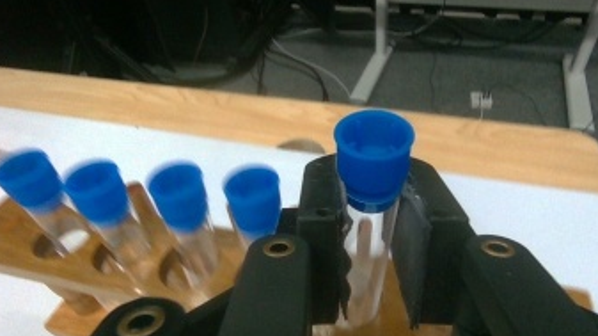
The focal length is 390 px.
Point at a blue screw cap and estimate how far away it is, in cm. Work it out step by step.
Position in the image: (23, 173)
Opposite edges: (14, 199), (49, 161)
Size in the image = √((49 - 14)² + (199 - 161)²) = 52 px
Real size ≈ 1.6 cm
Distance from the camera = focal length · real size / size in the image = 390 · 1.6 / 52 = 12.0 cm
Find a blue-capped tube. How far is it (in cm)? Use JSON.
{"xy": [373, 136], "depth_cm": 7.3}
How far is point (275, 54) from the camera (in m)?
1.828
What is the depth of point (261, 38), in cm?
180.2
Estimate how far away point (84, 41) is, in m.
1.387
